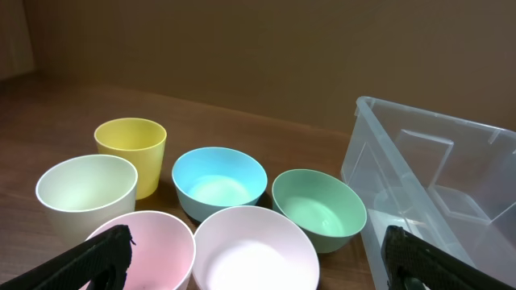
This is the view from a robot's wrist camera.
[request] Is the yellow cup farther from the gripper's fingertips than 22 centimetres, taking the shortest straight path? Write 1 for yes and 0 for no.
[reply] 1
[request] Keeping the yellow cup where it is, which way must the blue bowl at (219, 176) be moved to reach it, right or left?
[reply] left
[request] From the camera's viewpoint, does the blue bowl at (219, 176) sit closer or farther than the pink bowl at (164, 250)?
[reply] farther
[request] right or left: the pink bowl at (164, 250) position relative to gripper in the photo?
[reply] left
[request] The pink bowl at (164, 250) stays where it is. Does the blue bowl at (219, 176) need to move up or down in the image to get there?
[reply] down
